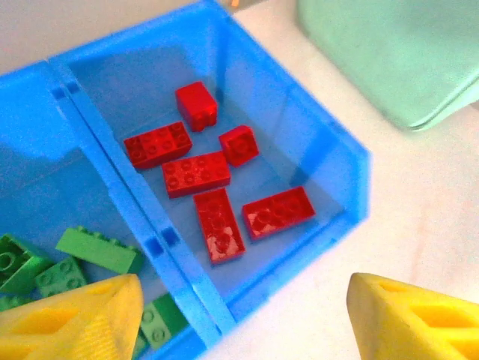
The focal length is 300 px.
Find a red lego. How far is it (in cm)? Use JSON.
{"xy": [223, 240], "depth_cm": 26.4}
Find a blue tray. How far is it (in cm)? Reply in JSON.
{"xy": [120, 79], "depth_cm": 26.1}
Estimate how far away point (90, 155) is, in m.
0.192
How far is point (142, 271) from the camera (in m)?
0.263
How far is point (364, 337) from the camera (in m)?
0.083
